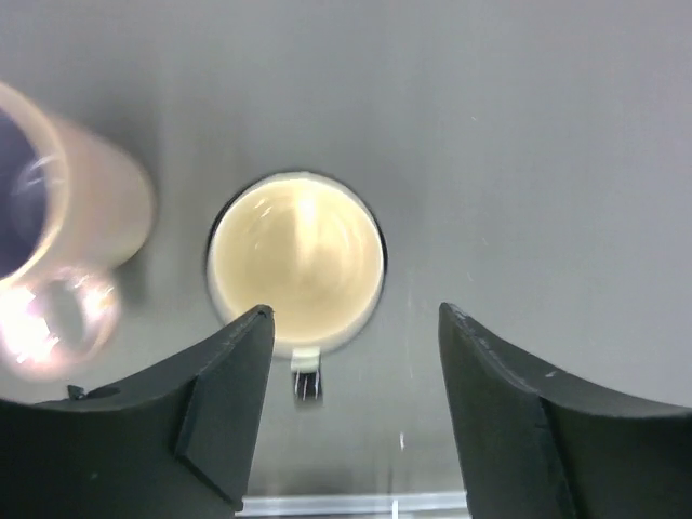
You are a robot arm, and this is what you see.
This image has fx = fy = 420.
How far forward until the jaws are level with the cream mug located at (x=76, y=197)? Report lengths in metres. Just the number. 0.044
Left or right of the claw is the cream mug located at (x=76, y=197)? left
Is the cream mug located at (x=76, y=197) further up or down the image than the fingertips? up
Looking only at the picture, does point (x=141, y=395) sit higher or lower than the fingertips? lower
